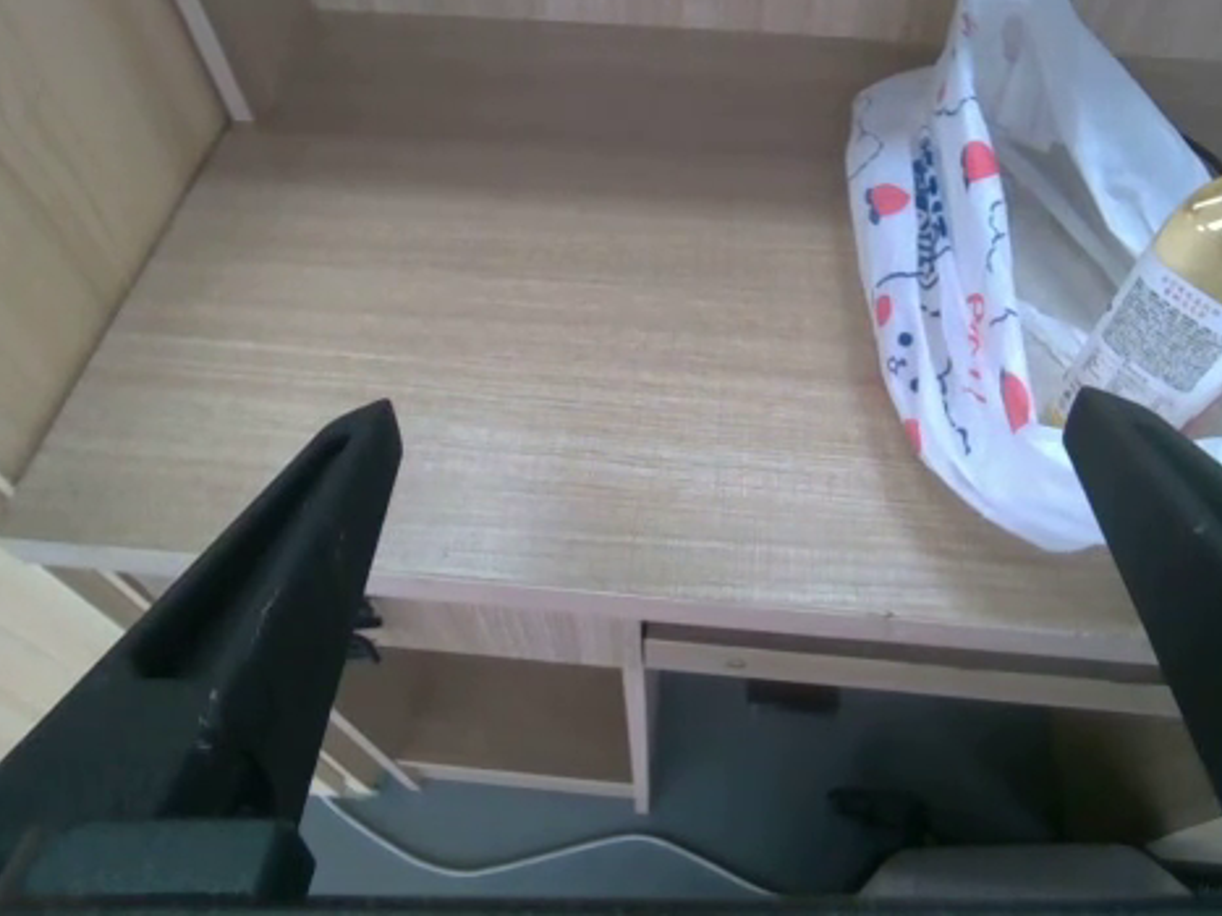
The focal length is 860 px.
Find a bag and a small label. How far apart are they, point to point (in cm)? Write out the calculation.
Bag: at (1024, 168), depth ~ 52.0 cm
Small label: at (1176, 344), depth ~ 37.1 cm
Gap across the image ~ 12.7 cm
Depth gap = 52.0 - 37.1 = 14.9 cm
Distance = sqrt(gap across the image**2 + depth gap**2) = sqrt(12.7**2 + 14.9**2) = 19.6 cm
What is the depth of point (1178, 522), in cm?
10.0
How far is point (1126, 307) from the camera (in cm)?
38.4
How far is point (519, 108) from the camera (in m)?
0.605
